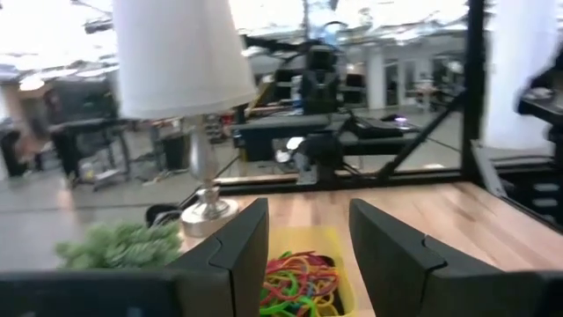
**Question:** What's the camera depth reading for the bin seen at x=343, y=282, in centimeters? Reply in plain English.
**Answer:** Along the camera's viewing axis, the bin seen at x=343, y=282 is 32.5cm out.

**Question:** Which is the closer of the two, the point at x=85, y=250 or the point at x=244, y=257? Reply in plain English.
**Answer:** Of the point at x=85, y=250 and the point at x=244, y=257, the lower depth value goes to the point at x=244, y=257.

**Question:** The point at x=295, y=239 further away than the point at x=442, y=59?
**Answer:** nope

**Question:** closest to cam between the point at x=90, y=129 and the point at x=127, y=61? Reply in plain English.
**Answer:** Comparing the point at x=90, y=129 and the point at x=127, y=61, the smaller distance from the camera belongs to the point at x=127, y=61.

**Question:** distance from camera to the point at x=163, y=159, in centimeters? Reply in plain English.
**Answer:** The depth of the point at x=163, y=159 is 339.7cm.

